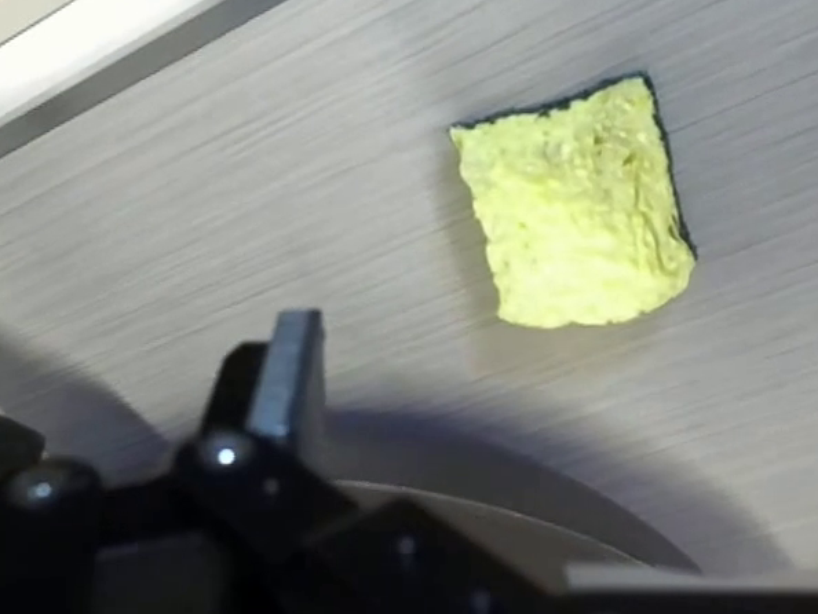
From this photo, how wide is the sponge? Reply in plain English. Just about 51 mm.
